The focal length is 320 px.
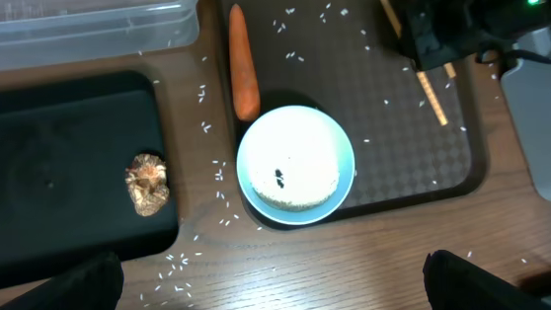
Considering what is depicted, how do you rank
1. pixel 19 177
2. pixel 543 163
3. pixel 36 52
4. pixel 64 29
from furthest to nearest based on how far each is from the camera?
pixel 543 163
pixel 19 177
pixel 36 52
pixel 64 29

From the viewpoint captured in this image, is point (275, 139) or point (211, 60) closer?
point (275, 139)

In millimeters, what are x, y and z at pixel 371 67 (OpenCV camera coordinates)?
(117, -106, 389)

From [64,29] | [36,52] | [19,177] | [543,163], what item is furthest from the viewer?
[543,163]

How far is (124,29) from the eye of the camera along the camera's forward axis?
29.7cm

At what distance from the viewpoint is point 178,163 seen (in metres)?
0.359

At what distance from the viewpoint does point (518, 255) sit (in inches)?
15.35

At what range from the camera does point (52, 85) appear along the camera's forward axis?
35.2cm

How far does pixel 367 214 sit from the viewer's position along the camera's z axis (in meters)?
0.370

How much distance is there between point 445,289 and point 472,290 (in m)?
0.012

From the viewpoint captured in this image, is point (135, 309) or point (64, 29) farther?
point (135, 309)

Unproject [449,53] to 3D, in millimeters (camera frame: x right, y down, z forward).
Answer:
(167, -97, 305)

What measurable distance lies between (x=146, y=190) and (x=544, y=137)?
45.3 centimetres

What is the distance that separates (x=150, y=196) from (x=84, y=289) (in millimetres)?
265

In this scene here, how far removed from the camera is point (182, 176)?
35.8 cm

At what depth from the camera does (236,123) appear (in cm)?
36.5

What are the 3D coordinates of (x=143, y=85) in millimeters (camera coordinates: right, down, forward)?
(-149, -79, 361)

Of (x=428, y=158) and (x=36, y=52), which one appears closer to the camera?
(x=36, y=52)

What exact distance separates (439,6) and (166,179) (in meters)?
0.317

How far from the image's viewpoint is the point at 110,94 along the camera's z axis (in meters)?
0.356

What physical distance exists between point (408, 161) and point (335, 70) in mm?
139

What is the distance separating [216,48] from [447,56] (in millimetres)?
245

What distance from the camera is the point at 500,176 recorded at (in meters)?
0.397
